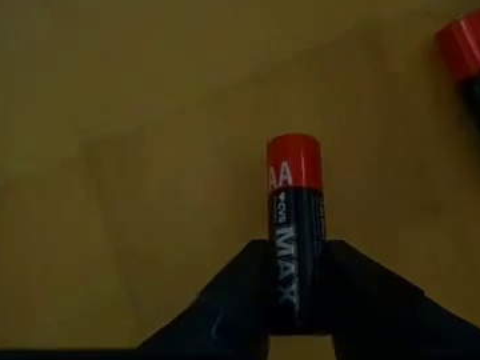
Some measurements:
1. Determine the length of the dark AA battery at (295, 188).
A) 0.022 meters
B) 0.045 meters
B) 0.045 meters
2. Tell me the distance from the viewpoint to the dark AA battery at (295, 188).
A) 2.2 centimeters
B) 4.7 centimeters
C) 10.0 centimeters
C) 10.0 centimeters
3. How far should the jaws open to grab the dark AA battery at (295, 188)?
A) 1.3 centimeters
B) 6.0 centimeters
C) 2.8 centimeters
A) 1.3 centimeters
